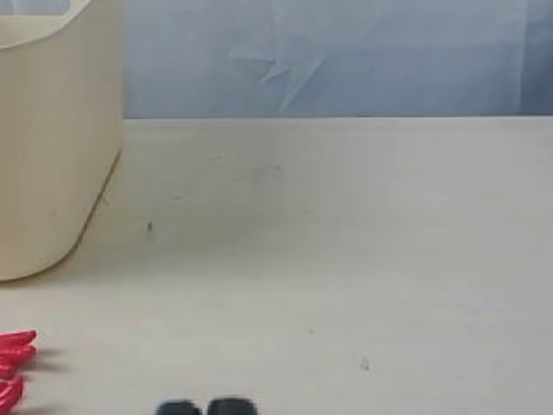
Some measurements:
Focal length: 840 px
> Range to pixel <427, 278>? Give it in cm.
49 centimetres
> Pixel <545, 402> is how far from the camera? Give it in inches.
16 inches
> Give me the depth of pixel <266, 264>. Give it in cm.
50 centimetres
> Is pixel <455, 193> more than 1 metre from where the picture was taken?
no
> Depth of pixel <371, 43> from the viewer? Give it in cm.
77 centimetres
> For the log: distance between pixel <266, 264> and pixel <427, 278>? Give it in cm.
9 centimetres
